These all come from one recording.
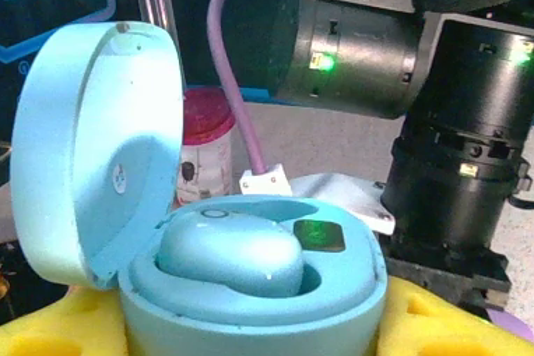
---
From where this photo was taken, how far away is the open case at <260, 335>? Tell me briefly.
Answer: Depth: 2.7 inches.
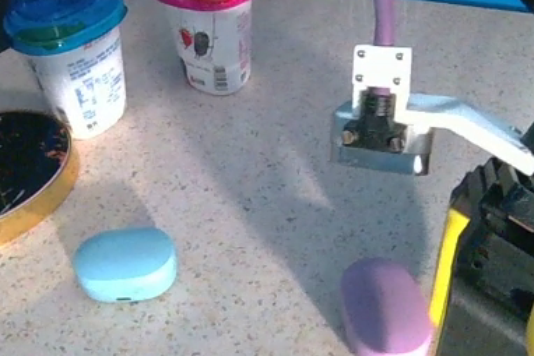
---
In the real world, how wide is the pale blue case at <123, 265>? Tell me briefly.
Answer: About 1.6 inches across.
